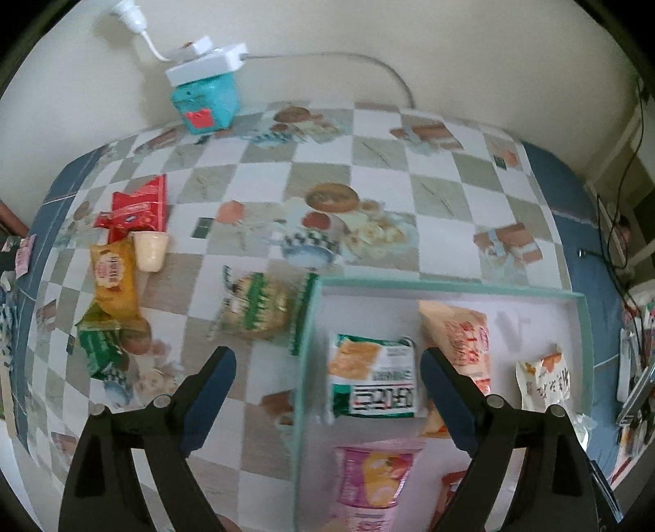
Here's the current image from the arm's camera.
1. How far is the green-rimmed white tray at [306, 327] away from the green-striped biscuit pack at [256, 307]? In cm, please.
4
2. Figure out whether the green-rimmed white tray at [306, 327] or the red pack at [137, 207] is nearer the camera.
green-rimmed white tray
3. What's the depth of the green-striped biscuit pack at [256, 307] in this frame? In cm, please.
18
4. Could you estimate how far the yellow pack at [113, 278] is from the camera? In cm, please.
17
5. Estimate the camera's range to the small cup at [150, 250]. In cm, please.
19
6. If I'm looking through this camera, how far away is pixel [389, 143]? In cm, please.
27
